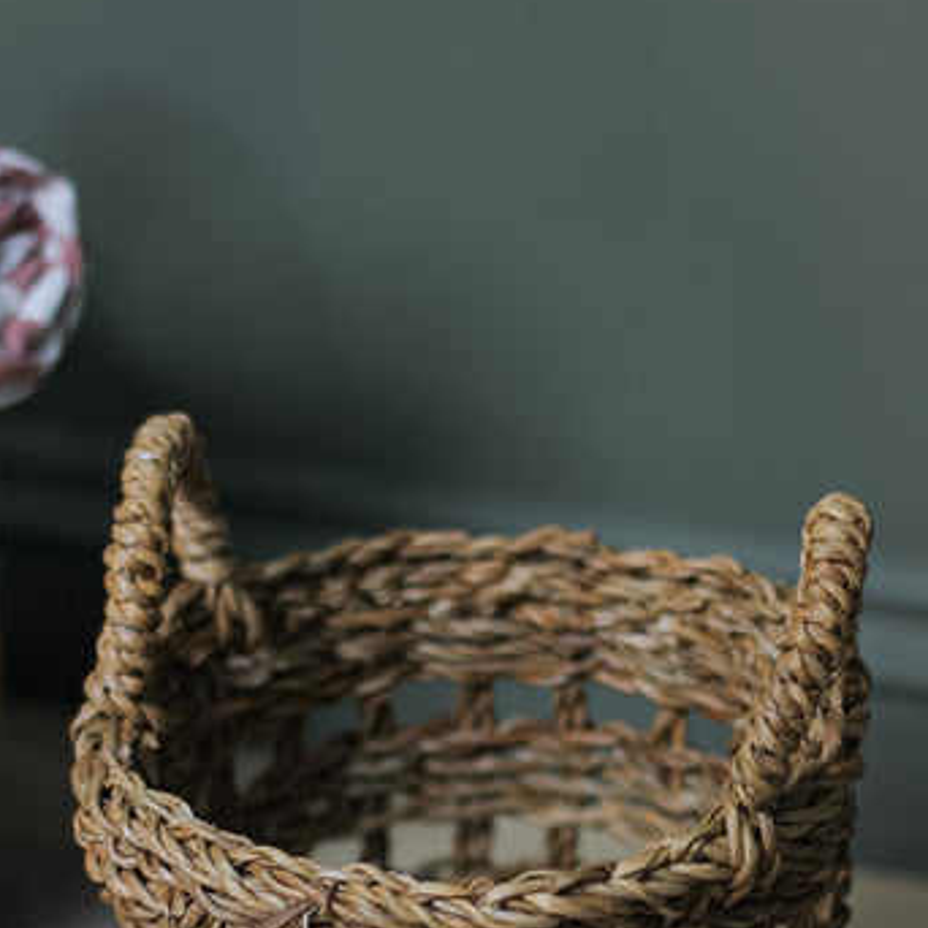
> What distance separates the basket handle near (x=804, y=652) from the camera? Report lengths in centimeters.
85.8 centimeters
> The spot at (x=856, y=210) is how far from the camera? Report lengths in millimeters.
1255 millimeters
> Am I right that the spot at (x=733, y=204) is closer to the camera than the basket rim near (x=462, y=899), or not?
no
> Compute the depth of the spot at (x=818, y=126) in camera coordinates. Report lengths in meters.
1.247 meters
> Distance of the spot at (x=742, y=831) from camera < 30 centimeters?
no
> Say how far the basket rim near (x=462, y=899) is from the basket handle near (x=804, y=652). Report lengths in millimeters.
134 millimeters
